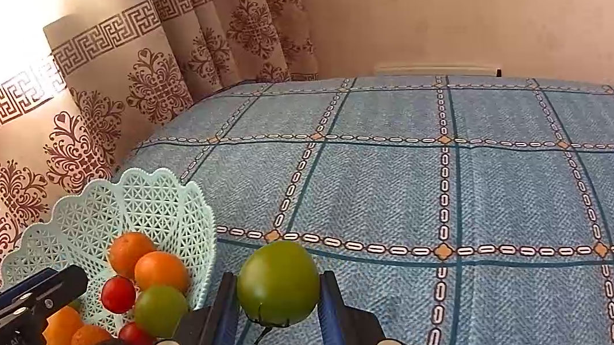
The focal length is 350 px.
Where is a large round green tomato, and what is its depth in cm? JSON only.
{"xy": [280, 280], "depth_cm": 10.7}
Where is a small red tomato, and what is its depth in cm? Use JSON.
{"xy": [116, 296], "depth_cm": 22.9}
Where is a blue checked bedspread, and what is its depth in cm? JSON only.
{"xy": [551, 229], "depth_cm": 19.6}
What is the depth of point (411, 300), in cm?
20.0
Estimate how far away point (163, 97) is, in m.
0.523
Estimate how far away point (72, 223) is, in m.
0.290
